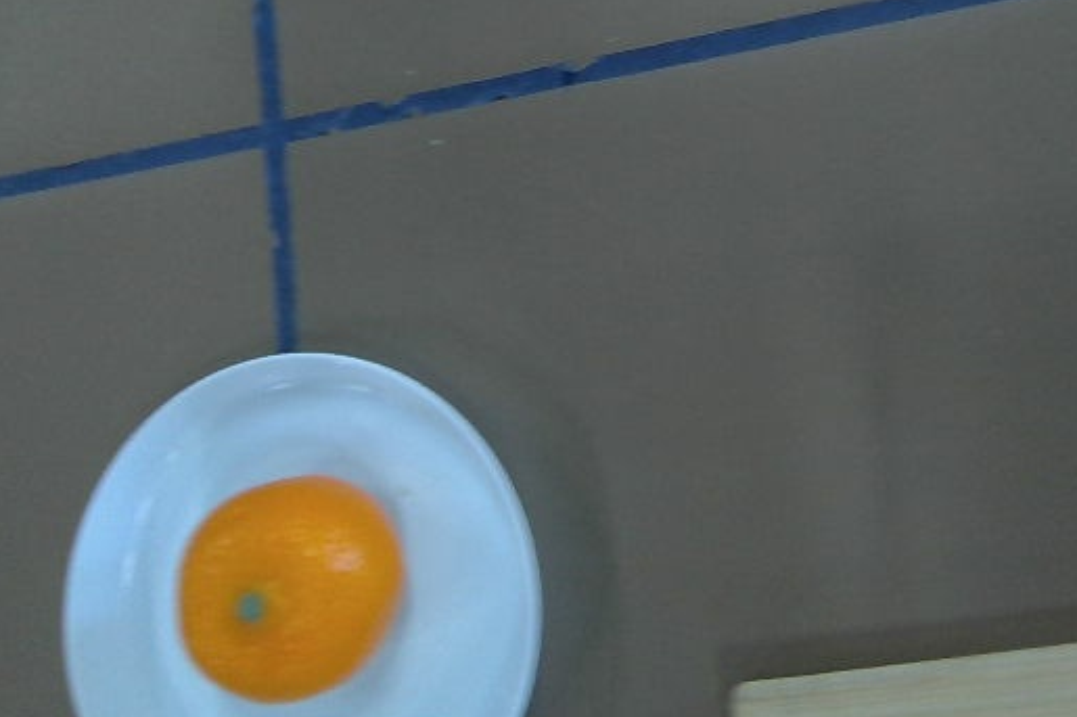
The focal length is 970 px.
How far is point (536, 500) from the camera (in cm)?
36.7
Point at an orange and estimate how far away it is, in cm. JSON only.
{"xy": [291, 571], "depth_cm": 34.5}
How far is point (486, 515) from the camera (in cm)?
36.5
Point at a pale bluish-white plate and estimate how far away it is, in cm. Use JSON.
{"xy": [287, 414], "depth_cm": 38.3}
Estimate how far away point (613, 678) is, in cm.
35.3
